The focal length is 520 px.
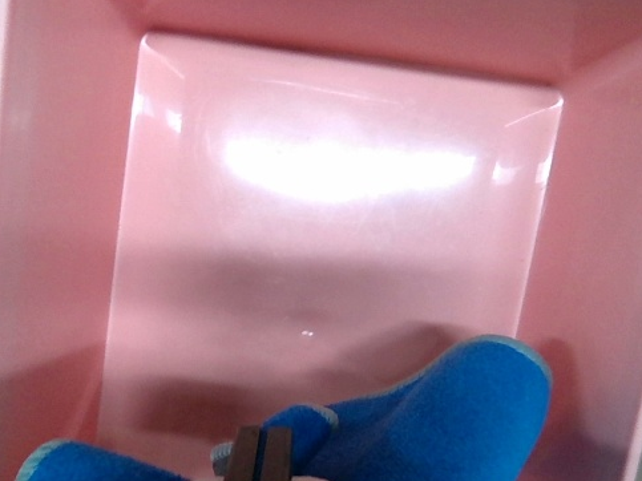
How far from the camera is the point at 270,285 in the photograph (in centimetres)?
27.5

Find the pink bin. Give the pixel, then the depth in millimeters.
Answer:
(57, 210), 216 millimeters

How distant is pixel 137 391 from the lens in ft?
0.92

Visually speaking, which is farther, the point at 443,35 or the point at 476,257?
the point at 476,257

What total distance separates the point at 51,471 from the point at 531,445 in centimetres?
15.1

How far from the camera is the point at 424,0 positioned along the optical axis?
201mm

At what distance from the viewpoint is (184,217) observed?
273mm

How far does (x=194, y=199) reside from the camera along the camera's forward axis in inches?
10.71

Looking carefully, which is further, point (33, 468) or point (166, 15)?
point (166, 15)

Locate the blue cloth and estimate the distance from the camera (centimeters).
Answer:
(429, 444), 15.2 centimeters

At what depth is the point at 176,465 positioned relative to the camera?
28.2 centimetres

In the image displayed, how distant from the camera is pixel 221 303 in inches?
10.86

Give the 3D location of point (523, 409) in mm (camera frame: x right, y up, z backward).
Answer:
(68, -57, -173)

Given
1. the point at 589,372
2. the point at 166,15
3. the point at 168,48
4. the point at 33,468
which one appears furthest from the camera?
the point at 168,48

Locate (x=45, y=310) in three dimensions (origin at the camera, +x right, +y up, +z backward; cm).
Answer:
(-12.0, -3.0, -21.8)

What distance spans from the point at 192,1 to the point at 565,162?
193mm

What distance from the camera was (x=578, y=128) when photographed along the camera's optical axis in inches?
9.99

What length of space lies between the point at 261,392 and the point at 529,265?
0.16 meters

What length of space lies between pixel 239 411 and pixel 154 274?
3.50 inches
